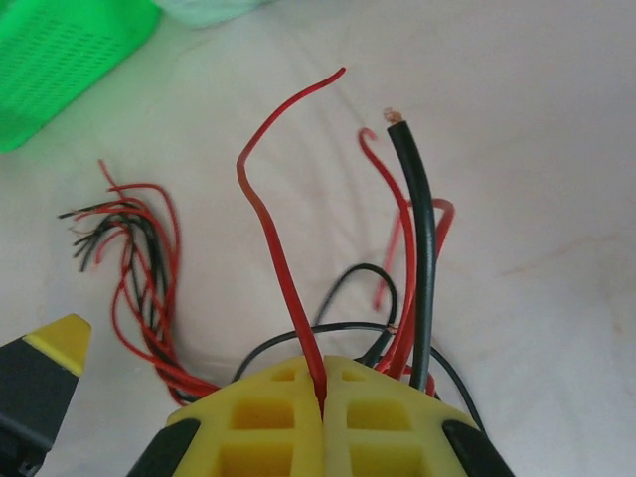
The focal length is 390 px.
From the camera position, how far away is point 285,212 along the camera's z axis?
0.781ft

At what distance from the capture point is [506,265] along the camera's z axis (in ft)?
0.559

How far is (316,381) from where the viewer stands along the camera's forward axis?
78 millimetres

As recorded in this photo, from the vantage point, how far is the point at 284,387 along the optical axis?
0.076 metres

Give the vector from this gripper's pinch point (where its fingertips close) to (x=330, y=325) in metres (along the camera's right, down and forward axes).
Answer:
(0.006, 0.013, 0.117)

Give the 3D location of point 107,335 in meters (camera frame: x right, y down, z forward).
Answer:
(-0.174, 0.081, 0.323)

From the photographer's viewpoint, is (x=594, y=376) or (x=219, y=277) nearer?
(x=594, y=376)

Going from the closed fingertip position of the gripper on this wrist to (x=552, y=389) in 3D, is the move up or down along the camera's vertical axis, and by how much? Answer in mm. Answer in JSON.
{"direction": "down", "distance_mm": 27}

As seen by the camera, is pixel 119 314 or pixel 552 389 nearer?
pixel 552 389

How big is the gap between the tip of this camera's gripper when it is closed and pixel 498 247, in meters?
0.116

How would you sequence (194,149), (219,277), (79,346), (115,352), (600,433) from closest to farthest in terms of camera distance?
(600,433)
(79,346)
(219,277)
(194,149)
(115,352)

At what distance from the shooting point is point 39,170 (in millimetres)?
424

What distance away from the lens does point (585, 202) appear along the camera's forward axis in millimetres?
157

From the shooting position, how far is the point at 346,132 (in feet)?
0.725

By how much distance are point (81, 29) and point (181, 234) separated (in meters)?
0.172

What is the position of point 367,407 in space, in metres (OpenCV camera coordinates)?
(0.009, 0.031, 0.072)

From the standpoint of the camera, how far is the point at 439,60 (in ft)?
0.645

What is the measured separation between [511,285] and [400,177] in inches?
2.90

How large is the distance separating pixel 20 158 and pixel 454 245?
503 mm

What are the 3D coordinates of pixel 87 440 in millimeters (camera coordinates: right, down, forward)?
(-190, 169, 322)

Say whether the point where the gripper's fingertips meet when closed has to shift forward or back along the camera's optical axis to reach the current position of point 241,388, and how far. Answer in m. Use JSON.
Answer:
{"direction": "back", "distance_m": 0.019}

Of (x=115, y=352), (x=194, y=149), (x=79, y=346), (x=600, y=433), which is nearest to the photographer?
(x=600, y=433)

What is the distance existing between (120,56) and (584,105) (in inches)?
13.74

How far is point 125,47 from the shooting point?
1.075ft

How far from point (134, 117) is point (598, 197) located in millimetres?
337

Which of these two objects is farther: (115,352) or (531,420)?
(115,352)

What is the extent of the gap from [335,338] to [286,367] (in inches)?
5.10
